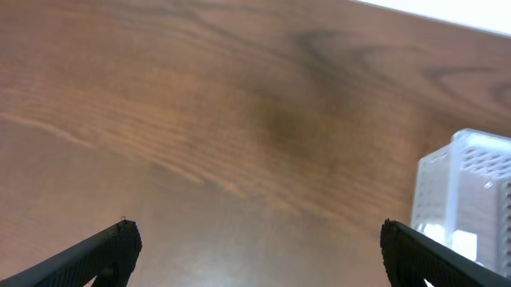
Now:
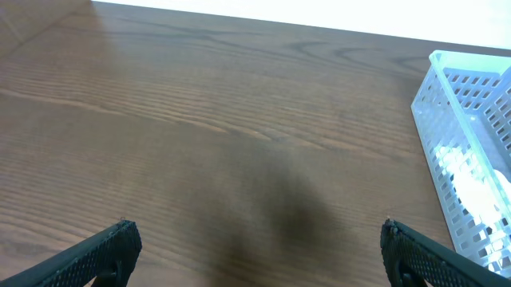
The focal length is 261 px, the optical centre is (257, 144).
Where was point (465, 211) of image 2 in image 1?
out of view
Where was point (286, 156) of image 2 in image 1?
[259, 222]
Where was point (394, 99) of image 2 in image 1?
[403, 145]
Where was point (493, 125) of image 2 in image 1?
[507, 205]
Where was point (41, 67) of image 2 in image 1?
[0, 63]
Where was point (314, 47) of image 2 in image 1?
[327, 42]
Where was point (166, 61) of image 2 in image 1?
[140, 61]
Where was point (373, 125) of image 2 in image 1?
[365, 185]
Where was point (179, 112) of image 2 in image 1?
[153, 149]
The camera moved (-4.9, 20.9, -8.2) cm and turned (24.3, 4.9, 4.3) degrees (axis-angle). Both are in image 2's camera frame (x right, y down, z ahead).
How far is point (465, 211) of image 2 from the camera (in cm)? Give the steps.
In image 1: out of view, so can't triangulate
Depth ≈ 25.5 cm
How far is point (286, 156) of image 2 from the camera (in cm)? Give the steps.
In image 1: (259, 222)
Lens distortion: small
With the camera's turn undone = (259, 222) rotated by (-24.3, -4.9, -4.3) degrees = (246, 371)
Shift in y = 371 - 156 = 215 px
Pixels from centre = 371 - 144 = 227 px
Depth = (focal length × move down - pixels from centre × move ahead) / shift = (261 × 20.9 - 227 × (-8.2)) / 215 = (5454.9 - (-1861.4)) / 215 = 7316.3 / 215 = 34.0 cm
